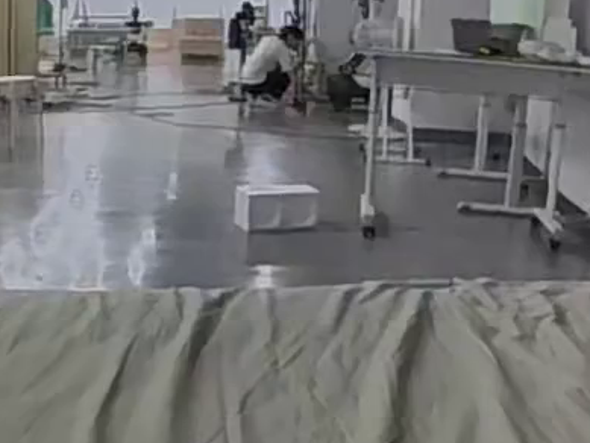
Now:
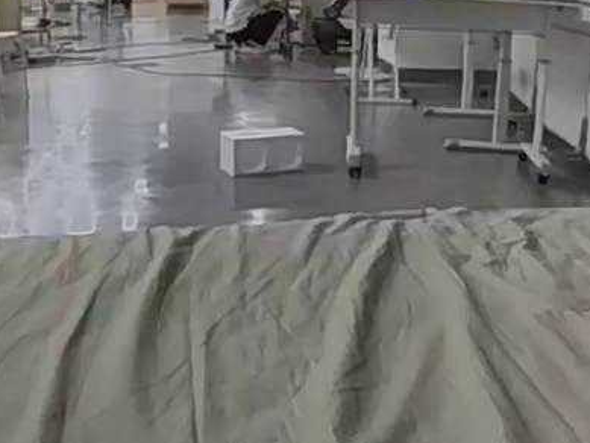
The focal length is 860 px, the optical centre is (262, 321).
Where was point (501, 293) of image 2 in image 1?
[531, 369]
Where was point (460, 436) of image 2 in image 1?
out of view
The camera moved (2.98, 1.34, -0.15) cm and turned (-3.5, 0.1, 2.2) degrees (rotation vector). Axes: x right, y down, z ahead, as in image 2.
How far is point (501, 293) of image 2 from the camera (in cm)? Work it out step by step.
Same point in image 1: (531, 369)
Lens distortion: too large to triangulate
Estimated depth ~ 79.9 cm
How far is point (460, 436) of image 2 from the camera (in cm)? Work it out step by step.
Same point in image 1: out of view, so can't triangulate
Estimated depth ~ 55.8 cm
